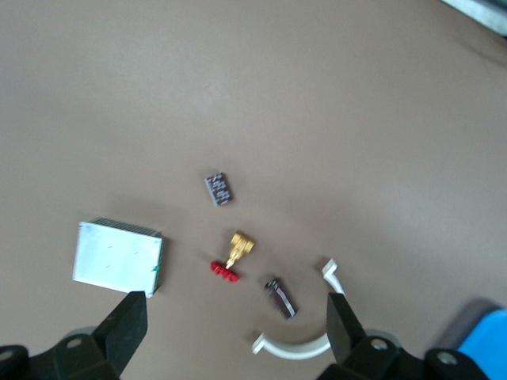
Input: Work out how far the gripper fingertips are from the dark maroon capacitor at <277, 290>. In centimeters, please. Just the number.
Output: 34.1
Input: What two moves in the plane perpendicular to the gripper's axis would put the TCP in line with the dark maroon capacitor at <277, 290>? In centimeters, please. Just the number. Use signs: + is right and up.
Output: [4.4, -12.1]
